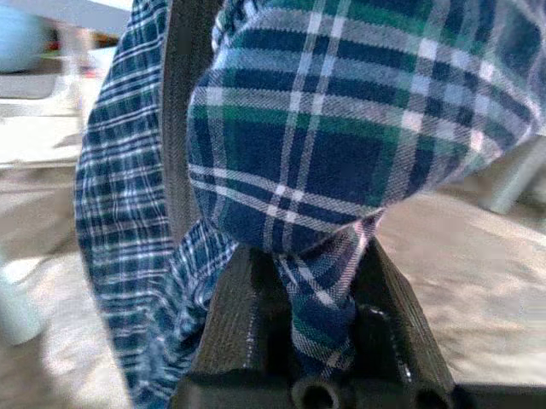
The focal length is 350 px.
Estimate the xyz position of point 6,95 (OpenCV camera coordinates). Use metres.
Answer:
(-0.638, -0.247, 0.820)

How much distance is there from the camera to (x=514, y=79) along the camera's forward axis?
0.061 meters

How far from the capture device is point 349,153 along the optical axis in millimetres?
59

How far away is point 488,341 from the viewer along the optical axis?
3.194ft

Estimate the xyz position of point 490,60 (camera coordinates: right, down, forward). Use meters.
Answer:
(0.037, -0.024, 0.060)

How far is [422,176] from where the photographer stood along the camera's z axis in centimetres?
6.0

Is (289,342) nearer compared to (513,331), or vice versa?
(289,342)

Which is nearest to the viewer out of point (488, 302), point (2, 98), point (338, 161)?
point (338, 161)

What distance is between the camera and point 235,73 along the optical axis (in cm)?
6.1

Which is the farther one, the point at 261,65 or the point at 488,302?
the point at 488,302

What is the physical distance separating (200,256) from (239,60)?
2.09 inches

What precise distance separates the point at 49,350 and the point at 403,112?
957mm

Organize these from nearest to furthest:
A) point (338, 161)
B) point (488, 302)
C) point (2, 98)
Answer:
point (338, 161) < point (2, 98) < point (488, 302)

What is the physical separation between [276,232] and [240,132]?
19 millimetres

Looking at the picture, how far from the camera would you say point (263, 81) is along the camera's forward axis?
0.197ft

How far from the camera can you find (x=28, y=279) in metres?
0.881

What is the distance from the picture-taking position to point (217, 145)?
0.207ft

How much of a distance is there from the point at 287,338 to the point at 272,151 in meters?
0.033

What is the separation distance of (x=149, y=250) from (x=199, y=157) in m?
0.087

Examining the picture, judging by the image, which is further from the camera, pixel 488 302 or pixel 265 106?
pixel 488 302

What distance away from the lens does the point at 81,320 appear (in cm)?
82.5

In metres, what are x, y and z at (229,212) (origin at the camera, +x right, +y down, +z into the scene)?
(-0.009, 0.002, 0.065)

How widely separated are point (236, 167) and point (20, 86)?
41.33 inches
